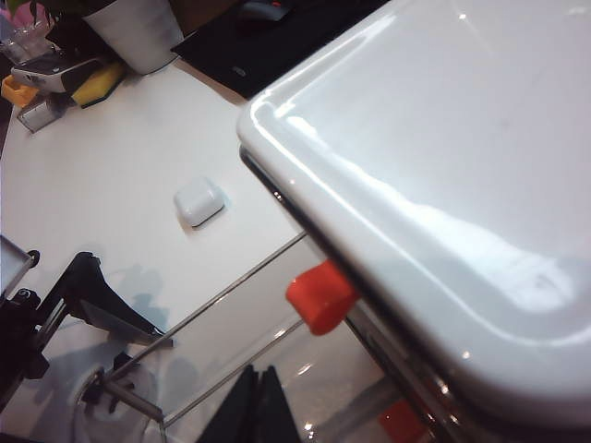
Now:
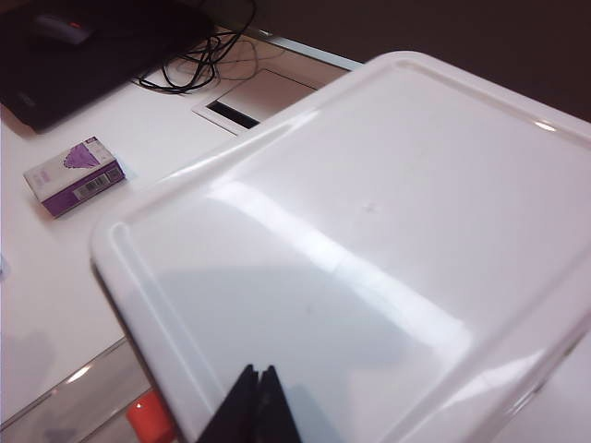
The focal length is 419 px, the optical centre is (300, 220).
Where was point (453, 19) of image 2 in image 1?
out of view
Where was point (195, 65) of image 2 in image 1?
hidden
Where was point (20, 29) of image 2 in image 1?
[230, 22]
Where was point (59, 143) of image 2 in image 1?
hidden
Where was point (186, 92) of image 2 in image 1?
hidden
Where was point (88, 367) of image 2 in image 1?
hidden
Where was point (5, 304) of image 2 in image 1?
[228, 229]
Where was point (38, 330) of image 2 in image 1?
[256, 248]
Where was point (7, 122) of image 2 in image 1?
[224, 95]
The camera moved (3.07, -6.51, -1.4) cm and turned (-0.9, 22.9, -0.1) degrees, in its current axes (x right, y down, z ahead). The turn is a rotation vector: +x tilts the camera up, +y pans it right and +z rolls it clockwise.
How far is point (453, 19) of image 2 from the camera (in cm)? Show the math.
In image 1: out of view, so can't triangulate
Depth ≈ 34.3 cm
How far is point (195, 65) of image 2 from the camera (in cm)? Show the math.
In image 1: hidden, so can't triangulate
Depth ≈ 54.5 cm
